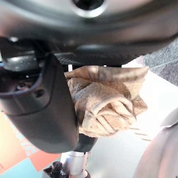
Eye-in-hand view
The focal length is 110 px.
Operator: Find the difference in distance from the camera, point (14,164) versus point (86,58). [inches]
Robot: 39.9 in
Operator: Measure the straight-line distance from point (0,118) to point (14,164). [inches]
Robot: 19.5 in
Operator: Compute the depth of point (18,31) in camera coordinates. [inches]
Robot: 1.8 in
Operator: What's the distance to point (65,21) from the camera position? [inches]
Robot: 1.7 in
